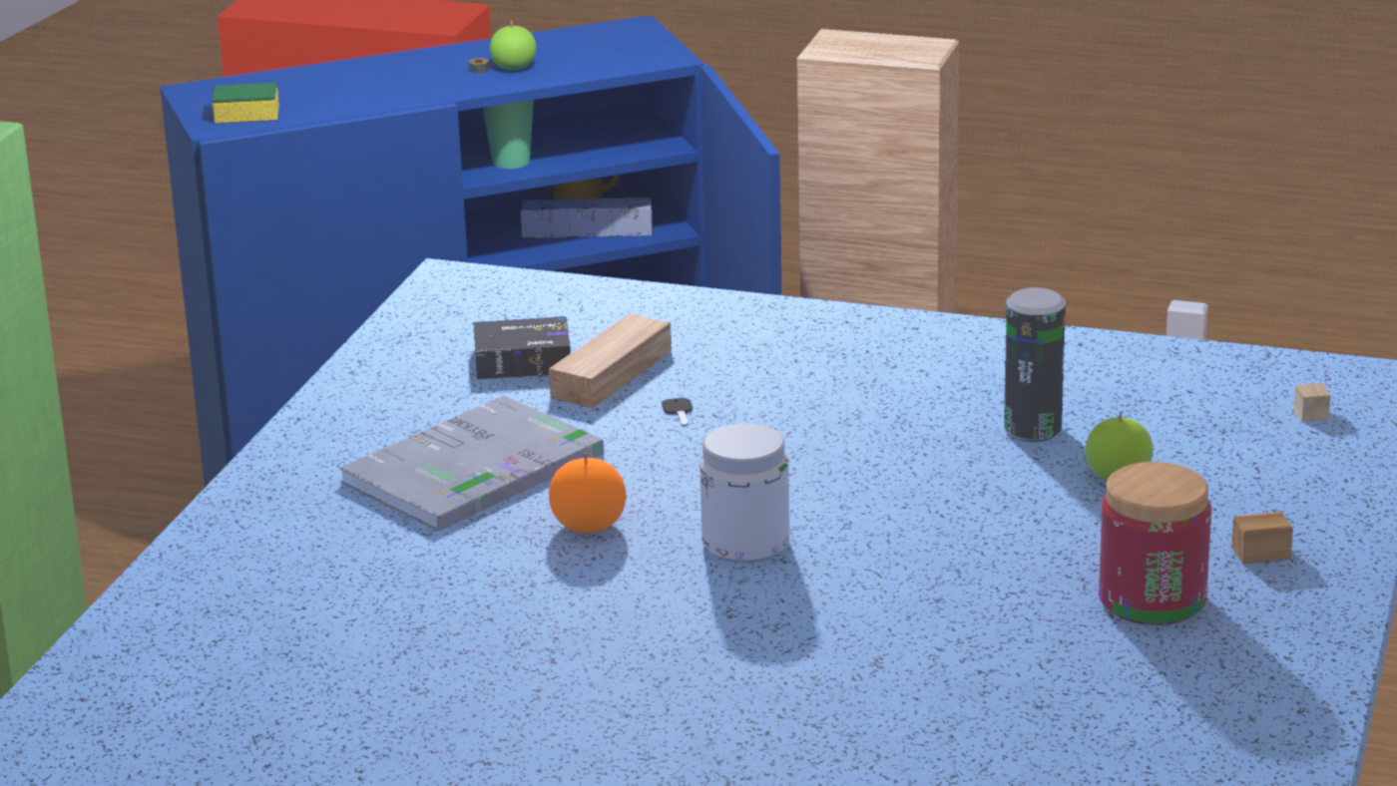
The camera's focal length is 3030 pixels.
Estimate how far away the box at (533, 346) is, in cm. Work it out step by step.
Actual size ≈ 9.0 cm
Endpoints: (475, 350), (569, 344)
Size in pixels = √((569 − 475)² + (350 − 344)²) = 94 px
Depth = focal length × actual size / size in pixels = 3030 × 9.0 / 94 = 290.1 cm
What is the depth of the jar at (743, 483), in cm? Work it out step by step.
Actual size ≈ 11.8 cm
Endpoints: (743, 423), (745, 562)
Size in pixels = √((745 − 743)² + (562 − 423)²) = 139 px
Depth = focal length × actual size / size in pixels = 3030 × 11.8 / 139 = 257.2 cm
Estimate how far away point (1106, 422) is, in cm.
267.0
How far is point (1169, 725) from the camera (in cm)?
232.4
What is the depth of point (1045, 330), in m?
2.702
